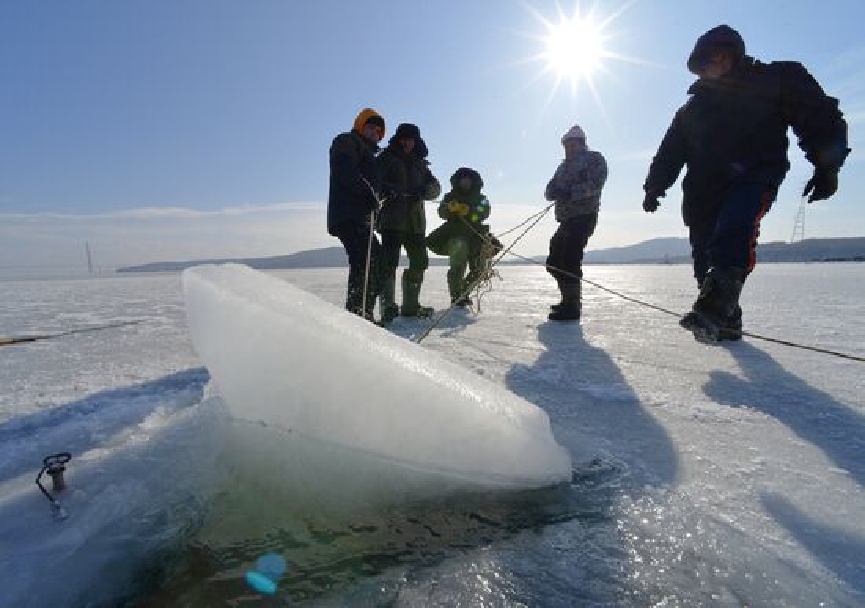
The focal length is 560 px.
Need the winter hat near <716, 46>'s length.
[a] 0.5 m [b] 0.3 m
[b]
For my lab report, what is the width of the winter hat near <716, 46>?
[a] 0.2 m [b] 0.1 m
[a]
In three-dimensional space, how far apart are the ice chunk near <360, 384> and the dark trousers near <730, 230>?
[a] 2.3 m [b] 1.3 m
[a]
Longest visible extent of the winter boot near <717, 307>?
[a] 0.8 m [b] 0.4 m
[b]
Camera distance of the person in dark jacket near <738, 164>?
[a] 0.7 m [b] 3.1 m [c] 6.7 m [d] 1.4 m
[b]
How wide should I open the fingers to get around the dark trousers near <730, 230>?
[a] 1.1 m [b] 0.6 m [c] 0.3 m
[c]
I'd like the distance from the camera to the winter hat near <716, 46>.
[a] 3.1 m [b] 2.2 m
[a]
